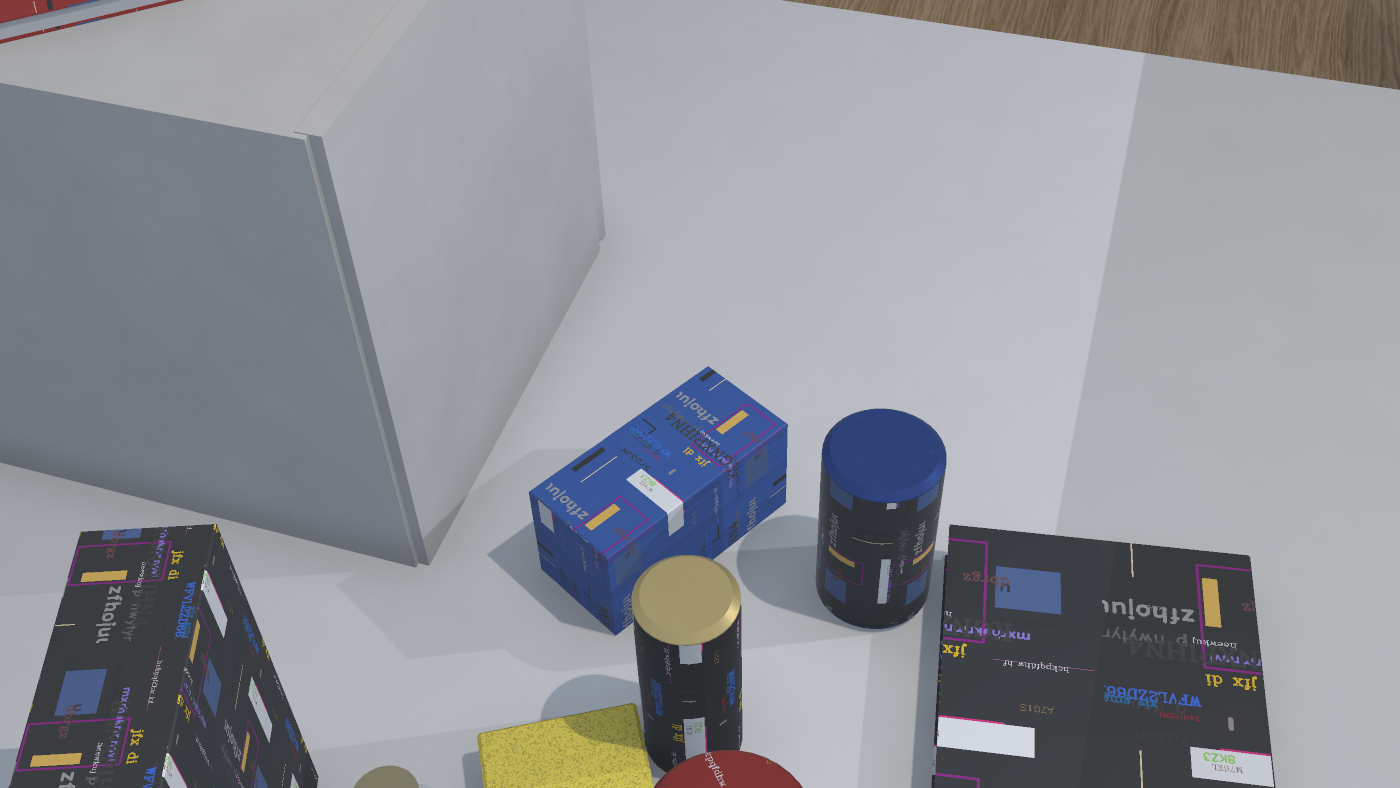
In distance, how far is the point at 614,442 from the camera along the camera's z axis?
0.893 metres

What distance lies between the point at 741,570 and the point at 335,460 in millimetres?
244

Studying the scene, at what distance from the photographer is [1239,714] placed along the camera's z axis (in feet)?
2.656

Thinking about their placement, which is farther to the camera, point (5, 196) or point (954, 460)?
point (954, 460)

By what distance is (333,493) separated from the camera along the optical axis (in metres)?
0.897

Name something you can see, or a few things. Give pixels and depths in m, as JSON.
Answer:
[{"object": "box", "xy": [660, 493], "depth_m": 0.866}]

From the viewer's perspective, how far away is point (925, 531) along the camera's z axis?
832mm

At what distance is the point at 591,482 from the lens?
87.3 centimetres

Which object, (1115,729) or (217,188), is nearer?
(217,188)

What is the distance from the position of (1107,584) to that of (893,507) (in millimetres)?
151

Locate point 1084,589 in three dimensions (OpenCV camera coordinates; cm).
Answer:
(21.5, 10.9, 86.7)

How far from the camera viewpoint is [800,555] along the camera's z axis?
92.6 centimetres

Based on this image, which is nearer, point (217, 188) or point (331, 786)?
point (217, 188)

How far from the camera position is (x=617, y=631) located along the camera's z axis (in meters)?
0.887

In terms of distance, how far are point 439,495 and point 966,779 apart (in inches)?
13.64

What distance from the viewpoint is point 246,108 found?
0.713 metres

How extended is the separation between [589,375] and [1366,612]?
49.8 cm

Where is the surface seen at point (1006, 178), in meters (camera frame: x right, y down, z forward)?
(0.230, -0.162, 1.164)
